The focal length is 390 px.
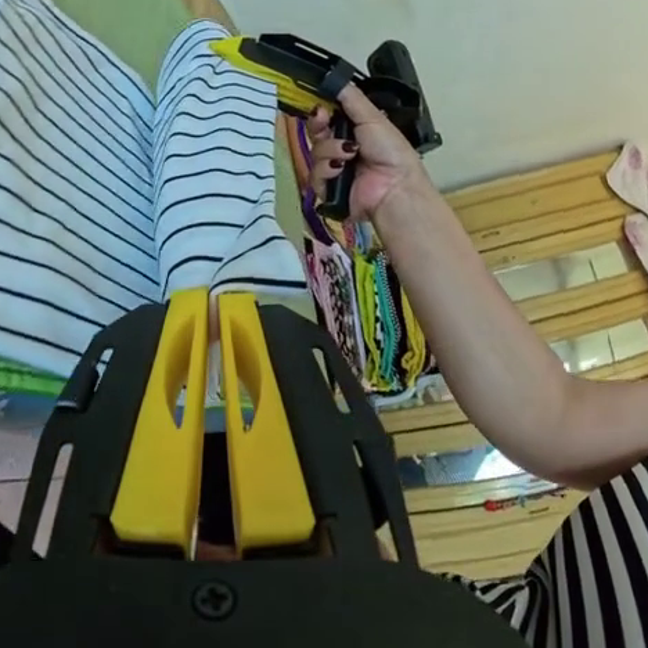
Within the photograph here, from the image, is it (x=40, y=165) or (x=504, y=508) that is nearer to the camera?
(x=40, y=165)

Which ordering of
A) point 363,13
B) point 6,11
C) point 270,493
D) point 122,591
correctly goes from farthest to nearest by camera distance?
point 363,13 > point 6,11 > point 270,493 > point 122,591

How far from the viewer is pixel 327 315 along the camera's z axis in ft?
3.815

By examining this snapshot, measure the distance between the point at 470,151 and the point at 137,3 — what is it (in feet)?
5.783

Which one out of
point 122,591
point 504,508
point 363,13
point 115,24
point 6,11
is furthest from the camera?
point 504,508

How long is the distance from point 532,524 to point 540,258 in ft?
4.287

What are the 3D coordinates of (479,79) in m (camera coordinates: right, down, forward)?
(0.686, -0.948, 1.374)

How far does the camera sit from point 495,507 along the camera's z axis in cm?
177.1

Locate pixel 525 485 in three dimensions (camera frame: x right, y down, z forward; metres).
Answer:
(1.035, 0.777, 1.774)

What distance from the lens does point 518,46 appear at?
121.0cm

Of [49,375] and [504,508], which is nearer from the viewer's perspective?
[49,375]

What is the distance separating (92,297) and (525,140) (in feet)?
7.196

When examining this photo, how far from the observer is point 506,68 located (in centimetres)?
132.3

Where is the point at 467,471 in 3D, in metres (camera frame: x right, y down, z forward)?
(0.737, 0.714, 1.854)

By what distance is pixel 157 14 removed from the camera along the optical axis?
0.535m

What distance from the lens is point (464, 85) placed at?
1.396m

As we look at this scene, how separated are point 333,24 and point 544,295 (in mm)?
1626

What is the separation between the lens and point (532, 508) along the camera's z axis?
1730 mm

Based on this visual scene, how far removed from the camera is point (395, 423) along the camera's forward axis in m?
1.924

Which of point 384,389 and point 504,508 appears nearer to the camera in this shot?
point 384,389

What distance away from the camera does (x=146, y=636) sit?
0.132ft

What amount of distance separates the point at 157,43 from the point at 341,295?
85.6 centimetres

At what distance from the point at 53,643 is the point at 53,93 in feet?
1.312
